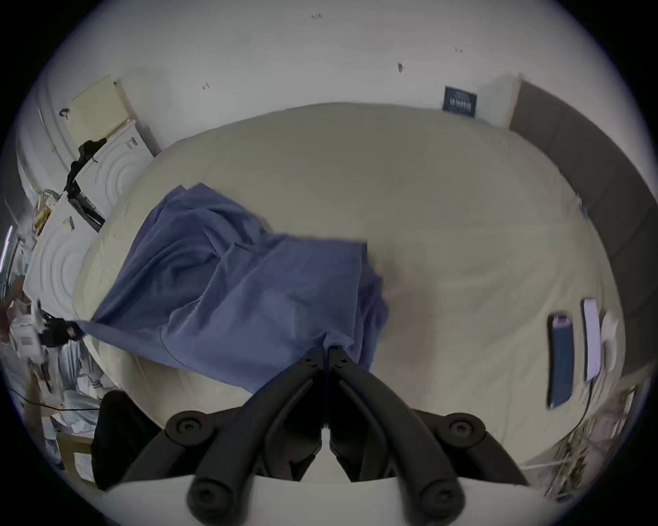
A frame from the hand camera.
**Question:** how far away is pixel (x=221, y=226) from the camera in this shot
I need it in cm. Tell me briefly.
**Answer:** Close to 27.0 cm.

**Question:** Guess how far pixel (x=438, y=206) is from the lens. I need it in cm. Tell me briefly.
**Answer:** Approximately 27.8 cm.

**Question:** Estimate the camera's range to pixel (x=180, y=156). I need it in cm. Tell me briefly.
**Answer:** Looks like 62.8 cm.

